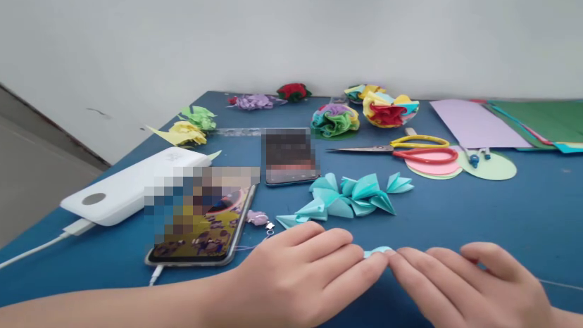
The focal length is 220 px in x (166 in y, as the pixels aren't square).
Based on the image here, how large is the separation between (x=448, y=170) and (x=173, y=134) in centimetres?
41.9

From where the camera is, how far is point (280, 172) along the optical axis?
315 mm

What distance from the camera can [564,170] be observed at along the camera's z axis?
10.72 inches

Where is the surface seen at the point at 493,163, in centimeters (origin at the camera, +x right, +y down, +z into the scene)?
(31.1, -0.3, 29.6)

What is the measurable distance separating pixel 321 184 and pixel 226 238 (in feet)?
0.426

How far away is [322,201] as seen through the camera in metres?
0.250

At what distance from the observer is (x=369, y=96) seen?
395 millimetres

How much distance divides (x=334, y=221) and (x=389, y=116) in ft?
0.844

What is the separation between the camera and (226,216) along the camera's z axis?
257mm

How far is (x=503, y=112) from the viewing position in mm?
415

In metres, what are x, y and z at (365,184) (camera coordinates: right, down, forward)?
(0.088, 0.032, 0.252)

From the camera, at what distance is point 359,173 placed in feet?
1.000

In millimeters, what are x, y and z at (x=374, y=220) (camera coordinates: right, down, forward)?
(96, 86, 238)

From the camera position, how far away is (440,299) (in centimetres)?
10.6

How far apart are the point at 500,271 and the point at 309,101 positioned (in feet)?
1.785

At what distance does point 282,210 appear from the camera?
0.871 feet

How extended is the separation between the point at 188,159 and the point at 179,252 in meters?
0.162
